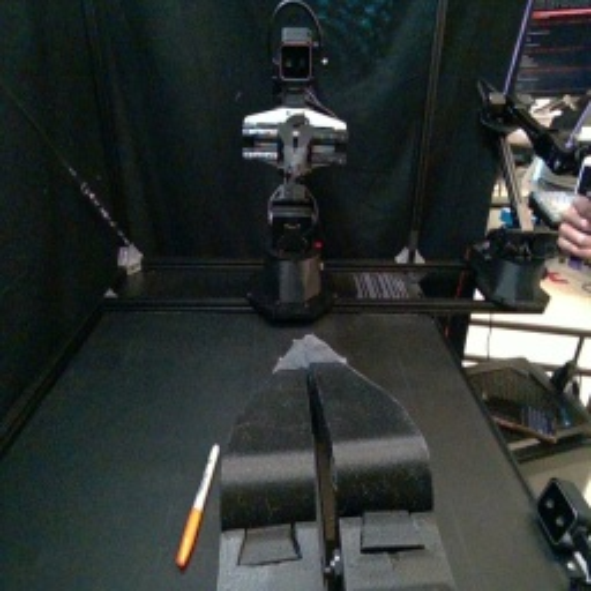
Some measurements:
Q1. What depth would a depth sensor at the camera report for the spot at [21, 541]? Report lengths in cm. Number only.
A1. 40.4

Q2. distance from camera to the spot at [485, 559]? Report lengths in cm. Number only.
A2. 40.6

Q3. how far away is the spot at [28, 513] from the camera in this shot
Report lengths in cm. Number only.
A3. 42.7

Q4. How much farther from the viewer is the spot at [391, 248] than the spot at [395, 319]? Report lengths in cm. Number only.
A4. 21.0

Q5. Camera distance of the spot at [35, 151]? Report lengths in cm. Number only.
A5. 60.7

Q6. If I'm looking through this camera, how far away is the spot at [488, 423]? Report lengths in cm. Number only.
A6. 55.8

